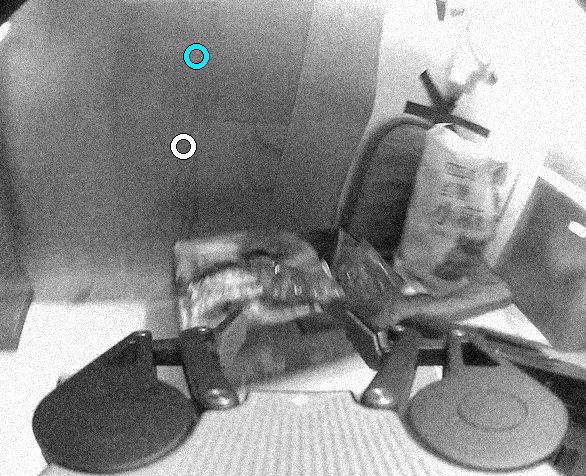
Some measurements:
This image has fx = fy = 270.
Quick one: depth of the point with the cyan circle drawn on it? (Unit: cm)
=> Roughly 18.2 centimetres from the viewpoint.
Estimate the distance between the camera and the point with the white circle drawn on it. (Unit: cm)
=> The depth is 23.3 centimetres.
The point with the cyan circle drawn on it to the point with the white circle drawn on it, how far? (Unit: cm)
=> Roughly 8.9 centimetres in a straight line.
